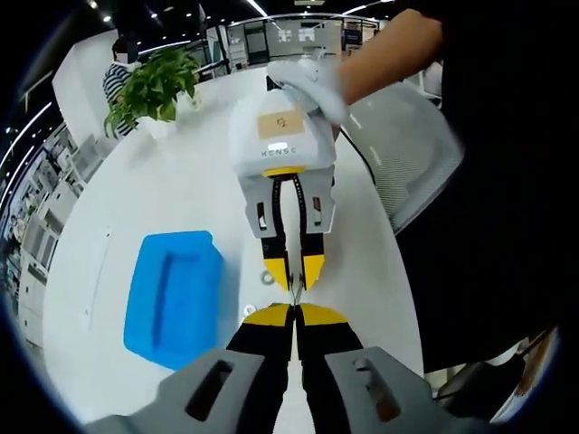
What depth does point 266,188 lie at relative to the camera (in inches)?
6.61

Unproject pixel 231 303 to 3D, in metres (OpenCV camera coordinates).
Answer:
(-0.077, 0.106, 0.211)

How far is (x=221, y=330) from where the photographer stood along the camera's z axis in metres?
0.19

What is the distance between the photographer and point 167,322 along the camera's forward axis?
19.0 centimetres

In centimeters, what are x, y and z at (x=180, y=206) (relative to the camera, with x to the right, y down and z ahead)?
(-21.6, -2.1, 32.0)

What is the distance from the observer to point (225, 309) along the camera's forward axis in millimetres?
206

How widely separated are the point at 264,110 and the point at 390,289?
0.748ft

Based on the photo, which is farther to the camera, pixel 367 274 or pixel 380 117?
pixel 380 117

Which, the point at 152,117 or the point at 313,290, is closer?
the point at 313,290

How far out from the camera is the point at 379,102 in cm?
34.9

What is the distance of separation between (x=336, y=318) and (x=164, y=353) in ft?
0.78

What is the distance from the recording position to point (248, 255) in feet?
0.82

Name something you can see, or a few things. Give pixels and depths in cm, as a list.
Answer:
- blue container (172, 294): 21.6 cm

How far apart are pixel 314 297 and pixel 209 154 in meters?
0.40

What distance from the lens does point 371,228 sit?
258mm

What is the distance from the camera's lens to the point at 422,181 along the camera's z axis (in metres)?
0.22

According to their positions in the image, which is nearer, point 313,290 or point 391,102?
point 313,290

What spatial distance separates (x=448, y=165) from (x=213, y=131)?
1.898ft
